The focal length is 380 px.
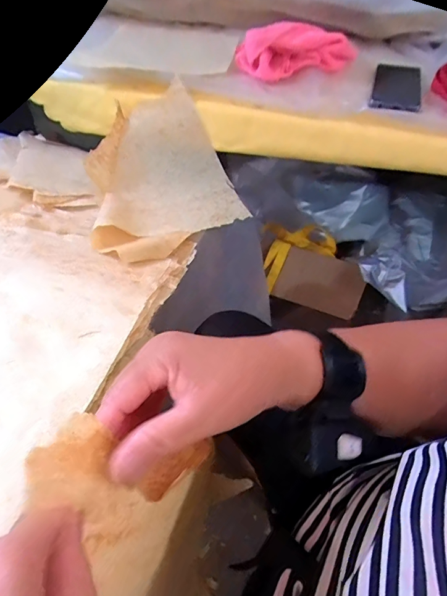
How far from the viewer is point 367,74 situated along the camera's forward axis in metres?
0.643

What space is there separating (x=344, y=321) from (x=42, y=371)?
66.7 centimetres

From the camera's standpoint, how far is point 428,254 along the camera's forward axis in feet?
3.169

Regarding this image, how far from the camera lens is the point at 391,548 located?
0.241m

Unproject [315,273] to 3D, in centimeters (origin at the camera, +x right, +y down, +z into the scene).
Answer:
(20.8, -5.7, 86.2)

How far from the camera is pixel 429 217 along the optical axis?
38.98 inches

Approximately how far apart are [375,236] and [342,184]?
0.165 meters

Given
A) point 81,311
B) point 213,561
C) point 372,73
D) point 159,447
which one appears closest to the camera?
point 159,447

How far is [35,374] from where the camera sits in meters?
0.396

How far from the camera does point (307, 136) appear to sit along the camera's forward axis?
56.5cm

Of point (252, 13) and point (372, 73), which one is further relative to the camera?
point (252, 13)

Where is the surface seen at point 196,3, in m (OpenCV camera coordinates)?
(-0.058, -0.619, 0.798)

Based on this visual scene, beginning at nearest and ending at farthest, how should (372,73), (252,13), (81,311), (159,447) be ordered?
(159,447) < (81,311) < (372,73) < (252,13)

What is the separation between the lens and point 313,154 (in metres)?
0.590

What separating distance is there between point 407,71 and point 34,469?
823mm

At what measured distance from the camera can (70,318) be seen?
439 millimetres

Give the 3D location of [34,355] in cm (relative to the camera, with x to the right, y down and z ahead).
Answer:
(-20.3, 6.1, 40.8)

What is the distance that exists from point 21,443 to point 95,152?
447mm

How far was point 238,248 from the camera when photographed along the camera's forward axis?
0.719 meters

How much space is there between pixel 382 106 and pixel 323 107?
87 millimetres

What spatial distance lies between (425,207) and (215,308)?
0.641 meters

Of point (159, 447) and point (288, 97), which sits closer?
point (159, 447)

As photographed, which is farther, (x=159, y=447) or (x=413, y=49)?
(x=413, y=49)
